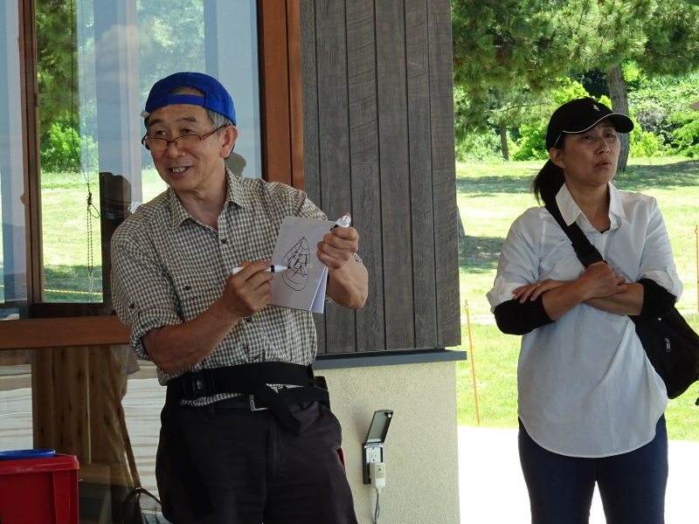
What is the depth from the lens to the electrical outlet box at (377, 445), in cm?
746.2
